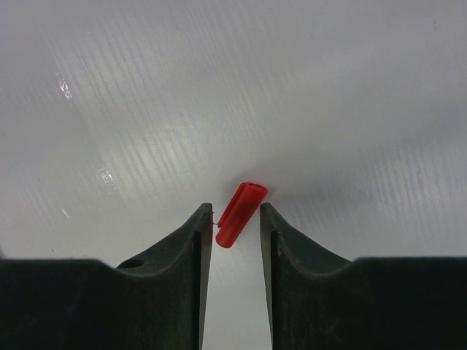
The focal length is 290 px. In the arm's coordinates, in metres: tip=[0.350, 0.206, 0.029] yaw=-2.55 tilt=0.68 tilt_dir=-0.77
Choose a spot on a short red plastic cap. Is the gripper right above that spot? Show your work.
Short red plastic cap: pixel (250, 193)
Going straight down, the gripper lands at: (238, 204)
Error right in the picture ≈ 0.007 m
Error up in the picture ≈ 0.006 m
Picture right, in the arm's axes = (cos(yaw), sin(yaw)) = (cos(-2.55), sin(-2.55)) = (-0.830, -0.558)
Picture up, in the arm's axes = (-sin(yaw), cos(yaw)) = (0.558, -0.830)
Move = error right · picture right + error up · picture up = 0.007 · (-0.830, -0.558) + 0.006 · (0.558, -0.830) = (-0.002, -0.009) m
Goal = tip + move = (0.350, 0.206) + (-0.002, -0.009) = (0.348, 0.197) m
Length of the move = √((-0.002)² + (-0.009)²) = 0.009 m
Lined up (within 0.02 m)? 0.009 < 0.02, so yes
